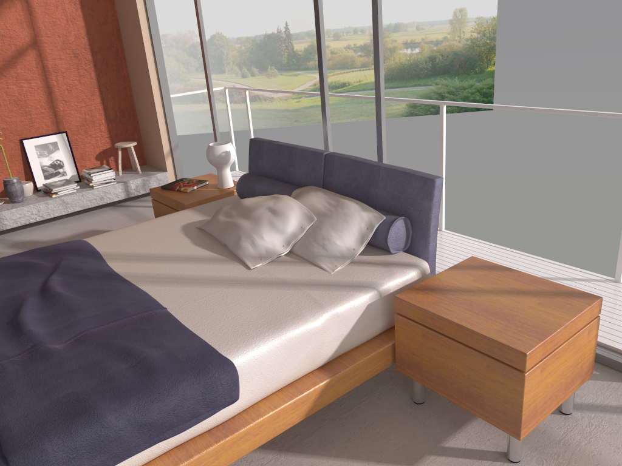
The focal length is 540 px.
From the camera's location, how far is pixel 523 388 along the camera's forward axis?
1926mm

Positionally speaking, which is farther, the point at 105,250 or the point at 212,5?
the point at 212,5

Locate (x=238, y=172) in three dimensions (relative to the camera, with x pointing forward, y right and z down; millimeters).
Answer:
(6514, -878, -731)

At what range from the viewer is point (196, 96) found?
22297 mm

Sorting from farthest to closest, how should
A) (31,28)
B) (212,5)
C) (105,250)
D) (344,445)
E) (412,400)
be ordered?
1. (212,5)
2. (31,28)
3. (105,250)
4. (412,400)
5. (344,445)

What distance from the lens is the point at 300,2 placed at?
2094 centimetres

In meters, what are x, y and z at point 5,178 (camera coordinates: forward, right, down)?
(5.54, -3.14, -0.57)

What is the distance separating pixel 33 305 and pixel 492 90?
73.3 ft

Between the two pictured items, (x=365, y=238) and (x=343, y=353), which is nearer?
(x=343, y=353)

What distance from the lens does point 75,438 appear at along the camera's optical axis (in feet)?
5.41

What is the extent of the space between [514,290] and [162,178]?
15.0 ft

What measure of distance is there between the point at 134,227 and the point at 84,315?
1211 mm

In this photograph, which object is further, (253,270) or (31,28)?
(31,28)

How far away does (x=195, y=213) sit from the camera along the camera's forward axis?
3599 millimetres

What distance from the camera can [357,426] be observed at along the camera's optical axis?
2.41 m

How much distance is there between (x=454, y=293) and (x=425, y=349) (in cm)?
27

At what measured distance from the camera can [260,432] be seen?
207 centimetres

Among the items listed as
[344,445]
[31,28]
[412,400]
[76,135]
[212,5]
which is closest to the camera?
[344,445]

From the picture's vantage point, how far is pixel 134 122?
6.23 meters

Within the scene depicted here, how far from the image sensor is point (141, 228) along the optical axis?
3.41 meters

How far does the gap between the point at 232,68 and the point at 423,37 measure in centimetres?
771

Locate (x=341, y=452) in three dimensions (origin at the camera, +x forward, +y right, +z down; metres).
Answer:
(2.27, 0.13, 0.93)

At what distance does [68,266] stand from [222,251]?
0.81 meters
